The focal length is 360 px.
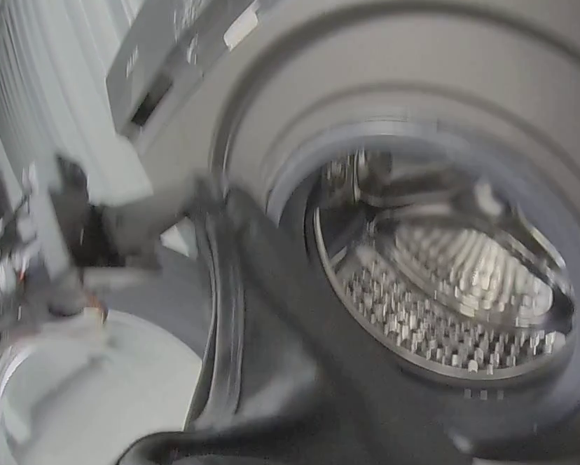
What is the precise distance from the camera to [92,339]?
0.402 metres

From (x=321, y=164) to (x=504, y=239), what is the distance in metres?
0.364

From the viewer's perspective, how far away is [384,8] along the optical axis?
197 millimetres

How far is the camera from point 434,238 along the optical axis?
60.0 cm

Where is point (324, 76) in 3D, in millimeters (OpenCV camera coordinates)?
(20, -111, 255)

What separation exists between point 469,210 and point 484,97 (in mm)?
370

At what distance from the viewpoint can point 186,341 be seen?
0.413 metres

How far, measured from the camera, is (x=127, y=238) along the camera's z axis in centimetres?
22.5

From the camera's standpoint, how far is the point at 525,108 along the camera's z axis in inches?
6.65

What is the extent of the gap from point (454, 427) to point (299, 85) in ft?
1.175

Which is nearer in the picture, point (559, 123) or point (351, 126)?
point (559, 123)

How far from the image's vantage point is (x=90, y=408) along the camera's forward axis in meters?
0.410

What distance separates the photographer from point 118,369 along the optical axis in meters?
0.409

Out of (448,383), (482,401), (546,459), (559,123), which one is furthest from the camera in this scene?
(448,383)

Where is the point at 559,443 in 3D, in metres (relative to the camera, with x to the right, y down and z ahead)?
(0.231, 0.190, 0.229)

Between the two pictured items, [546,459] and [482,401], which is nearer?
[546,459]

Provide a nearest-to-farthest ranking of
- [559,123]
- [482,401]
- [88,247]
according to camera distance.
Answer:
[559,123]
[88,247]
[482,401]

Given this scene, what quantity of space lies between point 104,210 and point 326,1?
184mm

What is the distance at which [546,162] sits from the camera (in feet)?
0.562

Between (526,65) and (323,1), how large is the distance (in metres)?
0.131

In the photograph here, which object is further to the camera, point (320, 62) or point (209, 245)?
point (320, 62)

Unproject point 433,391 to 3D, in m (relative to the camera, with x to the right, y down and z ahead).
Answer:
(0.167, 0.193, 0.391)

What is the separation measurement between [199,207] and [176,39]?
18.7 cm
